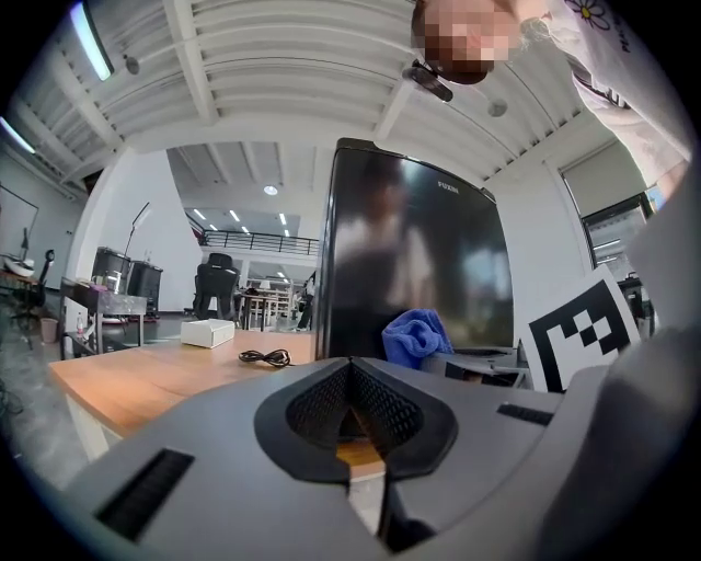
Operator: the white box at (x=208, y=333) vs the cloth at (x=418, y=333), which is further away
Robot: white box
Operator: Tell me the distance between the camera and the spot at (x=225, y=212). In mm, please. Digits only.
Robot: 4930
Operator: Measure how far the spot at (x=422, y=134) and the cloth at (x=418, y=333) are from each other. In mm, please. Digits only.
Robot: 2369
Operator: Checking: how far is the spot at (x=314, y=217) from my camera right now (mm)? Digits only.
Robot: 5526
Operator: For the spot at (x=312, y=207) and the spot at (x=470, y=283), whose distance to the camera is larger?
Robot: spot at (x=312, y=207)
